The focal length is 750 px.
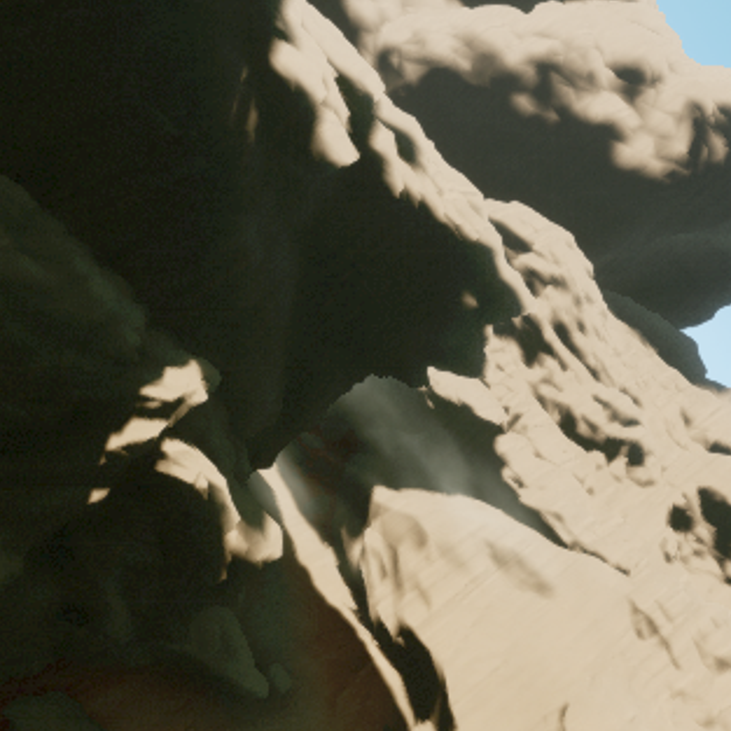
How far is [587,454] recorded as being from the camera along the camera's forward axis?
5118cm

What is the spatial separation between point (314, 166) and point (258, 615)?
20.2m

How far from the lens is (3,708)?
20399mm

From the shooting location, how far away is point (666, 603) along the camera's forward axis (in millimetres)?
37002

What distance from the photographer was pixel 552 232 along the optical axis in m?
62.2

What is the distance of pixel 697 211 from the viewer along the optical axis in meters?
80.4

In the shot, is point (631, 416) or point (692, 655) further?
point (631, 416)

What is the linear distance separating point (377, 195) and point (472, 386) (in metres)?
23.4

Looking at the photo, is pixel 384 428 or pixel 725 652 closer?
pixel 725 652

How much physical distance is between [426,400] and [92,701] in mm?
27880

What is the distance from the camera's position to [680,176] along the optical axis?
244 ft

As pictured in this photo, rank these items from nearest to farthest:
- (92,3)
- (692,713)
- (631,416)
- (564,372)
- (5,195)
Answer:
(5,195)
(92,3)
(692,713)
(631,416)
(564,372)

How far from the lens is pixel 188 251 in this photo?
23.1 m

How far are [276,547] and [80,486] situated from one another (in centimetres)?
760

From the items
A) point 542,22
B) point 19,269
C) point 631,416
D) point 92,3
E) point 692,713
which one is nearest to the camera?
point 19,269

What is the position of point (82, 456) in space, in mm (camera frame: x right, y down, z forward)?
(-6457, 2183, 17212)

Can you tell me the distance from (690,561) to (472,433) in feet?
55.6

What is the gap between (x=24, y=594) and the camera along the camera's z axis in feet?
53.4

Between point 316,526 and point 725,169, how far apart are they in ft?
193

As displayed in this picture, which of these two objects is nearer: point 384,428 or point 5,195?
point 5,195

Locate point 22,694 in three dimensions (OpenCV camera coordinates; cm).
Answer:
(-1010, 975, 2110)

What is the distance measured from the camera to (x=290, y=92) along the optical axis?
23921mm

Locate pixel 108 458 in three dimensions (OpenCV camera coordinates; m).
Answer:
(-6.03, 2.30, 17.67)
